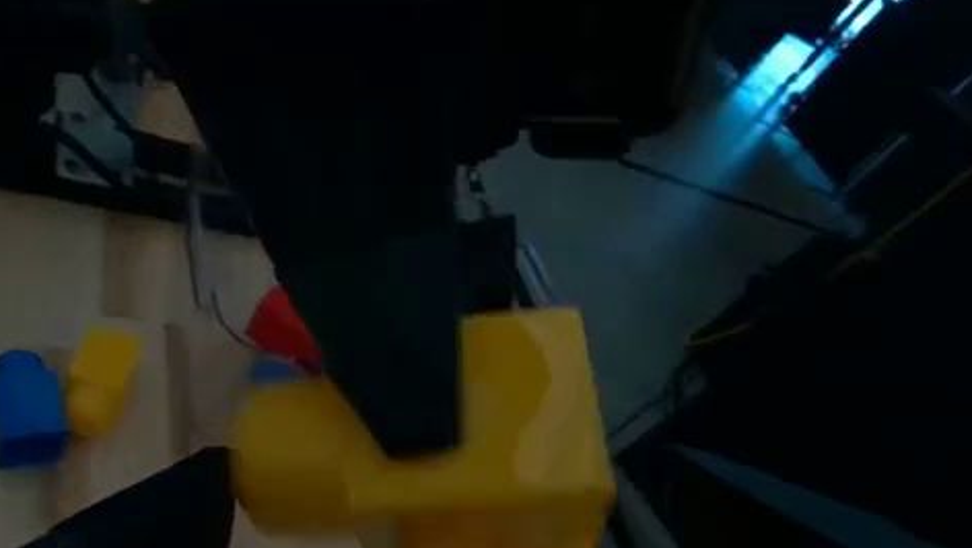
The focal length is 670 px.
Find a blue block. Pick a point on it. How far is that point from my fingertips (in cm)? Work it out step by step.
Where the fingertips would meet: at (458, 475), depth ~ 10.9 cm
Blue block: at (27, 408), depth ~ 34.0 cm
Forward = object depth - fingertip depth = 34.0 - 10.9 = 23.1 cm
Right of the fingertips ~ -19.8 cm
Down from the fingertips ~ 0.6 cm
Straight-line distance = sqrt(forward**2 + right**2 + down**2) = sqrt(23.1**2 + (-19.8)**2 + 0.6**2) = 30.4 cm
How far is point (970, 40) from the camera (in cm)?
242.1
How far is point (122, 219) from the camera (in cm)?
49.3
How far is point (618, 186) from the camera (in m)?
3.187
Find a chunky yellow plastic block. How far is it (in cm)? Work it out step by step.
Position in the image: (106, 359)
Opposite edges: (82, 436), (112, 331)
Size in the image = sqrt((112 - 82)**2 + (436 - 331)**2) = 109 px
Real size ~ 6.4 cm
Depth = focal length * real size / size in the image = 670 * 6.4 / 109 = 39.3 cm
